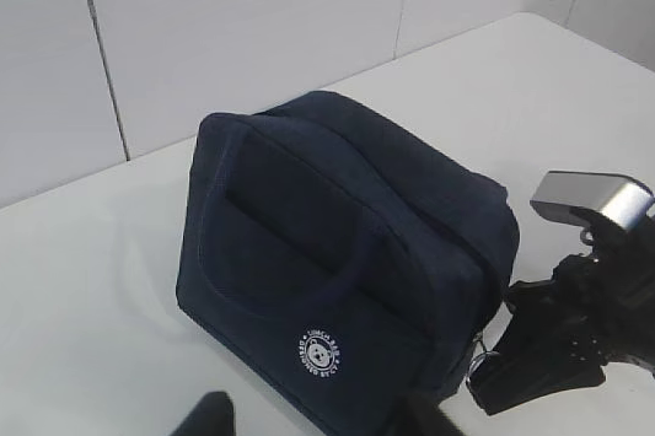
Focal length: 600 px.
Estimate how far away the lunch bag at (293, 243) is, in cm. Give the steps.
Real size ≈ 23.0 cm
Opposite edges: (189, 183), (472, 348)
Size in the image = sqrt((472 - 189)^2 + (348 - 183)^2) = 328 px
Depth = focal length * real size / size in the image = 600 * 23.0 / 328 = 42.1 cm
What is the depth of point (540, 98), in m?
0.786
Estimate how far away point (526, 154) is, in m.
0.709
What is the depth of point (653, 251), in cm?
33.7
